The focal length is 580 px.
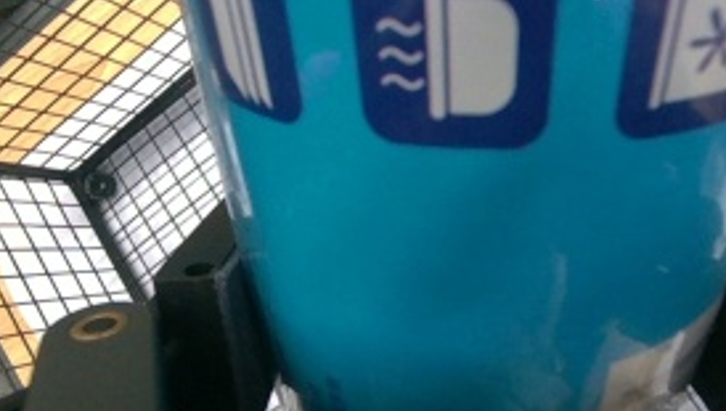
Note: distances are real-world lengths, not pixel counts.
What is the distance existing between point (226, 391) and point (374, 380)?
2.5 cm

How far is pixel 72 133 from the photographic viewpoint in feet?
0.992

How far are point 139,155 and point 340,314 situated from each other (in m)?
0.266

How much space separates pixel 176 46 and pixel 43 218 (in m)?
0.107

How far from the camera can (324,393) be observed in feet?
0.243

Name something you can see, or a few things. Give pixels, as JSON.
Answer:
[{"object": "can", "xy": [480, 258]}]

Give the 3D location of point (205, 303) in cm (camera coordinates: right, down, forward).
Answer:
(-2.0, 1.3, 7.8)

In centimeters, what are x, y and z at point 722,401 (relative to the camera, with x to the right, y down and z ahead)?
(5.4, 2.9, 7.9)

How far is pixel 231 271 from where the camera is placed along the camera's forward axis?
0.080 meters

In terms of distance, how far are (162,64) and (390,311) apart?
0.257 meters

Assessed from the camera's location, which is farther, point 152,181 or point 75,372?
point 152,181

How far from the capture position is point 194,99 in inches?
11.38

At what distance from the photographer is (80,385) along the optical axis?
2.57 inches

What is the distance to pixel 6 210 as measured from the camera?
1.003ft

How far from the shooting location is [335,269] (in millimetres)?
63

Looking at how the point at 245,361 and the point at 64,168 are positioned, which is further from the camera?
the point at 64,168

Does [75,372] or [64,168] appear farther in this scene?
[64,168]

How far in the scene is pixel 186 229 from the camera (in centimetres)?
29.9
